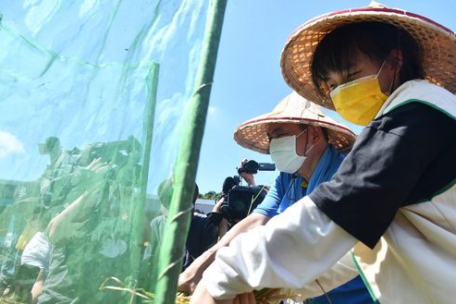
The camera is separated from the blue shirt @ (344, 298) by 149.4 centimeters.
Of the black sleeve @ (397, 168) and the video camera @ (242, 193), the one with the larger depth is the video camera.
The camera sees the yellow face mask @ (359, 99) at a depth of 127.6 centimeters.
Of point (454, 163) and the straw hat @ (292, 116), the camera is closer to point (454, 163).
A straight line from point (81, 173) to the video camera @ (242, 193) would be 141.6 centimeters long.
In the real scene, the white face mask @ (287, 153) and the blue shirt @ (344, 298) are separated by 52.7 centimeters, point to point.
